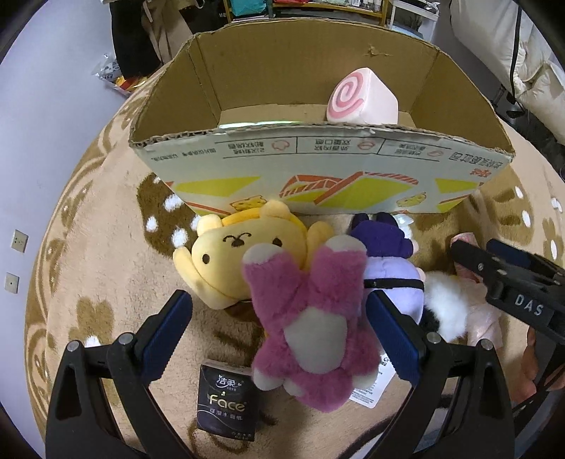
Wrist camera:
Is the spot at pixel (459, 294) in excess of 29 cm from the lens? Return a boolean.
False
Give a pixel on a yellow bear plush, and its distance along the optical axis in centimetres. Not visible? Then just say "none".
(233, 258), 13.2 cm
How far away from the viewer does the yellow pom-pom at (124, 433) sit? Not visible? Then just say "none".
none
